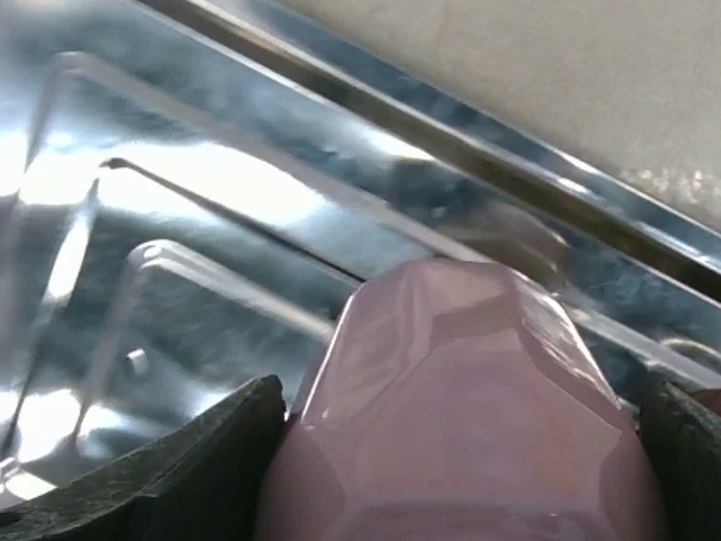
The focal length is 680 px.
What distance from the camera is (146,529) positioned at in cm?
8.6

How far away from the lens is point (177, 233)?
0.235 m

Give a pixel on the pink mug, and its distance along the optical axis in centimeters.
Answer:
(454, 383), 11.5 centimeters

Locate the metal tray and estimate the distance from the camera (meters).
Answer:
(33, 135), 0.238 meters

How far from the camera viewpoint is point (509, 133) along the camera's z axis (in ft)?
0.655

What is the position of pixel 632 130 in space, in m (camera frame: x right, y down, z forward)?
(0.083, -0.043, 0.199)

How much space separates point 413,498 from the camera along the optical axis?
9.4 cm

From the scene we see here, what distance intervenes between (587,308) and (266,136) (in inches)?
4.53

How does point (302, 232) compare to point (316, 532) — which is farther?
point (302, 232)

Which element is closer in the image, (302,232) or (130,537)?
(130,537)

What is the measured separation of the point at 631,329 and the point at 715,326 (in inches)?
1.07

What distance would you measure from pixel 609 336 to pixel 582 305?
1.4 centimetres

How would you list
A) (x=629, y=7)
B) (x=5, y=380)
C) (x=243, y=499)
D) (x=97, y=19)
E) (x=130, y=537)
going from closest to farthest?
(x=130, y=537)
(x=243, y=499)
(x=629, y=7)
(x=97, y=19)
(x=5, y=380)

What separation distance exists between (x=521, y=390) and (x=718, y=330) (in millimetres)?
124

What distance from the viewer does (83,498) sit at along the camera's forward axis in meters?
0.090

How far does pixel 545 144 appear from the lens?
0.198 metres

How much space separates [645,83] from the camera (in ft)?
0.643

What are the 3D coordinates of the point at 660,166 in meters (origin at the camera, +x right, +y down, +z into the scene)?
(0.092, -0.032, 0.199)

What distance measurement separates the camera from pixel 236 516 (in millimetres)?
114
